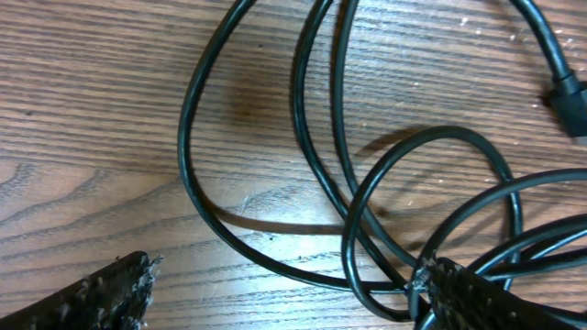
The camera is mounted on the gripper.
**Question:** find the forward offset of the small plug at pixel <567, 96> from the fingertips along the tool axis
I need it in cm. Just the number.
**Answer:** 4.0

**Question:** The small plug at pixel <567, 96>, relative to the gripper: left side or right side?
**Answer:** right

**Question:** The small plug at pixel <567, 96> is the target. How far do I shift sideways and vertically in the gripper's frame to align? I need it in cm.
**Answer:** 10.3 to the right, then 4.7 up

